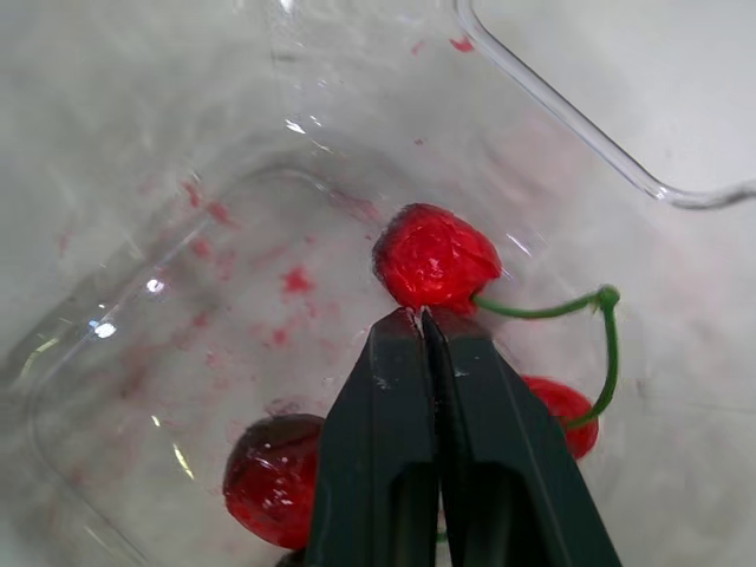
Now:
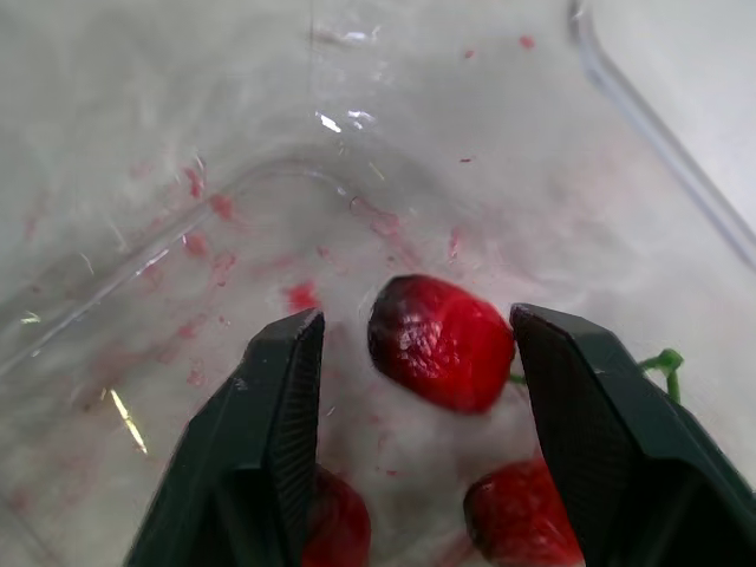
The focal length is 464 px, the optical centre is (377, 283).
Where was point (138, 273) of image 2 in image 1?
[155, 276]
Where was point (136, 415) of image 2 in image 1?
[165, 396]
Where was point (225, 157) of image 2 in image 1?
[216, 169]
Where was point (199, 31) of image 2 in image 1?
[183, 66]
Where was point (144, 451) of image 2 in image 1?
[176, 427]
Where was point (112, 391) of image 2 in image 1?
[144, 379]
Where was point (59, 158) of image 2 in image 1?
[79, 187]
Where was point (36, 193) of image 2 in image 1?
[63, 218]
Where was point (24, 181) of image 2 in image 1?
[52, 210]
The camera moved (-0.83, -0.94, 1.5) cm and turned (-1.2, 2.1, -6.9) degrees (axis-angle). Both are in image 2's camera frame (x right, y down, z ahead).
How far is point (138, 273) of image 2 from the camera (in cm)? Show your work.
In image 1: (155, 276)
Lens distortion: small
Without the rotation = (155, 276) rotated by (1.2, -2.1, 6.9) degrees = (137, 238)
Shift in y = 238 − 273 = -35 px
Pixels from centre = 238 − 283 = -45 px
Depth = (focal length × move down − pixels from centre × move ahead) ÷ shift = (464 × (-0.94) − (-45) × 1.5) ÷ (-35) = (-436.16 − (-67.5)) ÷ (-35) = -368.66 ÷ (-35) = 10.5 cm
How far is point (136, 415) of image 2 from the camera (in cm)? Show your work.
In image 1: (165, 396)
Lens distortion: small
Without the rotation = (165, 396) rotated by (1.2, -2.1, 6.9) degrees = (133, 360)
Shift in y = 360 − 415 = -55 px
Pixels from centre = 360 − 283 = 77 px
Depth = (focal length × move down − pixels from centre × move ahead) ÷ shift = (464 × (-0.94) − 77 × 1.5) ÷ (-55) = (-436.16 − 115.5) ÷ (-55) = -551.66 ÷ (-55) = 10.0 cm
